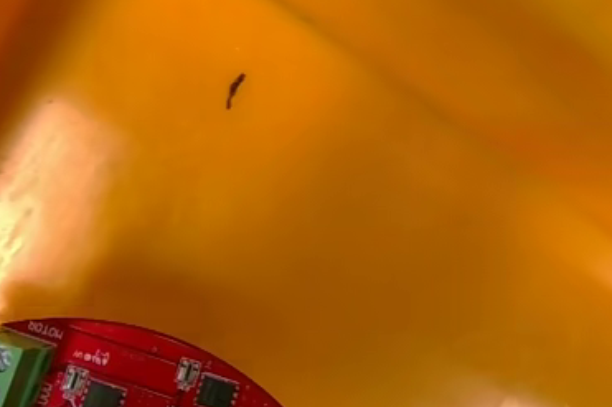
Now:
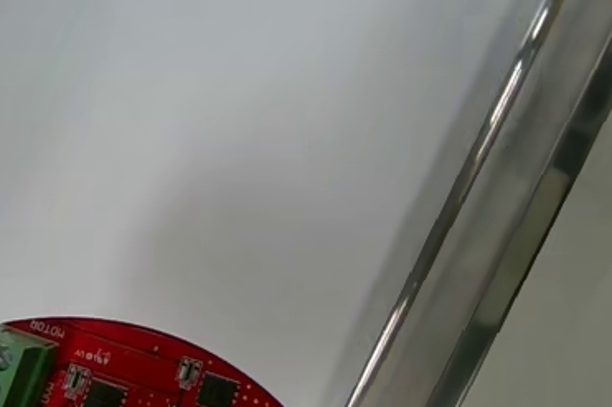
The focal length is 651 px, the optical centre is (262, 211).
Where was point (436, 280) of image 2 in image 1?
out of view
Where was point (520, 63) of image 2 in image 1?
out of view
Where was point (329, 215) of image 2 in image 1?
out of view
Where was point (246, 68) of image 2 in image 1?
out of view
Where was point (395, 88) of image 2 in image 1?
out of view
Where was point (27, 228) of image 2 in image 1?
out of view
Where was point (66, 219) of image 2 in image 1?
out of view
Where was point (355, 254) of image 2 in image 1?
out of view
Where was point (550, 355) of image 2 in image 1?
out of view
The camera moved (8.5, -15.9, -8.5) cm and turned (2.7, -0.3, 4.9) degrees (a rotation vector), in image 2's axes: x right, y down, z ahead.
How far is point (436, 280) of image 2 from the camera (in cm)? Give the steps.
Match in image 1: out of view, so can't triangulate
Depth by eye ≈ 22.0 cm
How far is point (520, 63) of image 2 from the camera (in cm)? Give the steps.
Match in image 1: out of view, so can't triangulate
Depth by eye ≈ 22.2 cm
